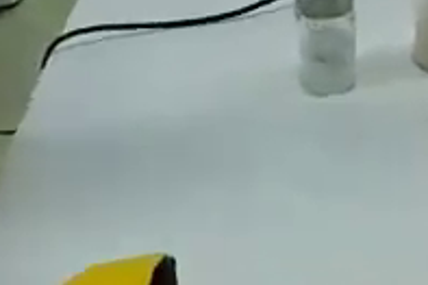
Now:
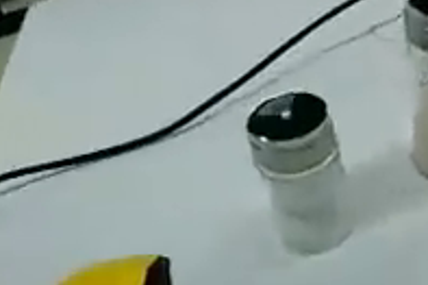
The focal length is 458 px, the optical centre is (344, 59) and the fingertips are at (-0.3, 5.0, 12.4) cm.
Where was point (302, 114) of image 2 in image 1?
out of view
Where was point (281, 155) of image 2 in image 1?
[314, 0]
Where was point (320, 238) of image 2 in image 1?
[331, 81]
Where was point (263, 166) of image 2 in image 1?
[300, 11]
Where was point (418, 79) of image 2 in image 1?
out of view
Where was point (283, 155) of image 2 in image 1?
[316, 0]
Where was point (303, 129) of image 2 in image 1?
out of view
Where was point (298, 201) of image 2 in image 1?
[320, 44]
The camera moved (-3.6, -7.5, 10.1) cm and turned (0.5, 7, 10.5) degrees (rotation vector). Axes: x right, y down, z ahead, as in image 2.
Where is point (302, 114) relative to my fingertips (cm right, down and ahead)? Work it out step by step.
In image 1: out of view, so can't triangulate
Depth by eye ≈ 22.6 cm
Right of the camera = (x − centre x) × depth / focal length = (302 − 344) × 22.6 / 458 = -2.1 cm
Down from the camera = (y − centre y) × depth / focal length = (114 − 59) × 22.6 / 458 = 2.7 cm
Offset = (right, down, depth) − fingertips = (-2.1, 2.7, 22.6) − (-0.3, 5.0, 12.4) = (-1.8, -2.3, 10.2) cm
Would the fingertips close on that exact spot? no
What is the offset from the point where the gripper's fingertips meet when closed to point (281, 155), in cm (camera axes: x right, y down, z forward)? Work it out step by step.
In image 1: (314, 0)
Lens distortion: small
With the camera's turn undone = (314, 0) rotated by (-0.5, -7, -10.5) degrees = (247, 15)
Parallax in y = 15 − 155 = -140 px
Pixels from centre = 15 − 59 = -44 px
Depth = (focal length × move down − pixels from centre × move ahead) / parallax = (458 × (-7.5) − (-44) × 10.1) / (-140) = (-3435 − (-444.4)) / (-140) = -2990.6 / (-140) = 21.4 cm
Right of the camera = (x − centre x) × depth / focal length = (281 − 344) × 21.4 / 458 = -2.9 cm
Down from the camera = (y − centre y) × depth / focal length = (155 − 59) × 21.4 / 458 = 4.5 cm
Offset = (right, down, depth) − fingertips = (-2.9, 4.5, 21.4) − (-0.3, 5.0, 12.4) = (-2.6, -0.5, 9.0) cm
Would the fingertips close on that exact spot? no
